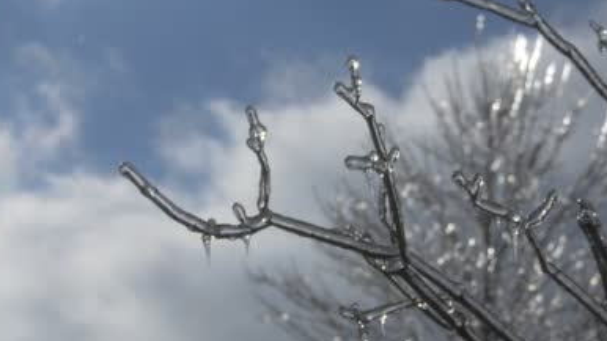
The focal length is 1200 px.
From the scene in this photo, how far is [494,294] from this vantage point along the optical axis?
475 inches

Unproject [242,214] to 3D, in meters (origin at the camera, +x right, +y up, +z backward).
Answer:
(-0.13, -0.09, -2.57)

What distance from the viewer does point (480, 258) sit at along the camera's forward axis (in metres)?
12.1

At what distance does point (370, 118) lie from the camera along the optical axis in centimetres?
249

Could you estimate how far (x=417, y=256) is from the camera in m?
2.73

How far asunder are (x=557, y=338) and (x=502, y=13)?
9.95 metres

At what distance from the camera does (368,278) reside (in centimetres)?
1313

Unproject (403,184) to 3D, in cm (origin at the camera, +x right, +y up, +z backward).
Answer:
(112, -16, -1352)

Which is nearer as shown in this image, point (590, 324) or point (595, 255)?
point (595, 255)

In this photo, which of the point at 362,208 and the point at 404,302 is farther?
the point at 362,208

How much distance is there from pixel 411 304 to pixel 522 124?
10.7 metres

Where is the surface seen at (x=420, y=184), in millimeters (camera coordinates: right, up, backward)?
(1294, -156, -13321)

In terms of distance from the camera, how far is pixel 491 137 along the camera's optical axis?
13362 millimetres

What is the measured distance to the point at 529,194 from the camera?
1285 cm

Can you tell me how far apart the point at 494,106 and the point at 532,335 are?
2.70 metres

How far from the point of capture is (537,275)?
1234cm

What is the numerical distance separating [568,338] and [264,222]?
415 inches

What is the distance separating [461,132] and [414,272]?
36.3 ft

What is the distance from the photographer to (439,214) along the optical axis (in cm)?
1309

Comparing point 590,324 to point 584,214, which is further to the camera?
point 590,324

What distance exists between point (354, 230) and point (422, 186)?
415 inches
